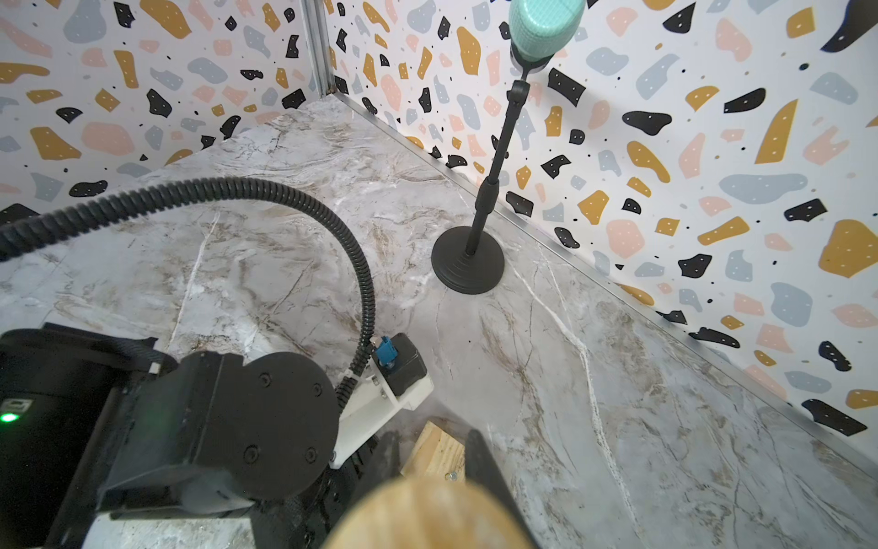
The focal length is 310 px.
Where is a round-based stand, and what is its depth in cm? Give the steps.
Location: (471, 275)
Opposite edges: (433, 248), (502, 273)
Size in pixels = sqrt((502 - 433)^2 + (273 - 248)^2) = 73 px
True size: about 11.2 cm
Distance = focal length * true size / size in pixels = 310 * 11.2 / 73 = 47.6 cm
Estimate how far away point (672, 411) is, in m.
0.40
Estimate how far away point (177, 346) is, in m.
0.38
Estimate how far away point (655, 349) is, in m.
0.44
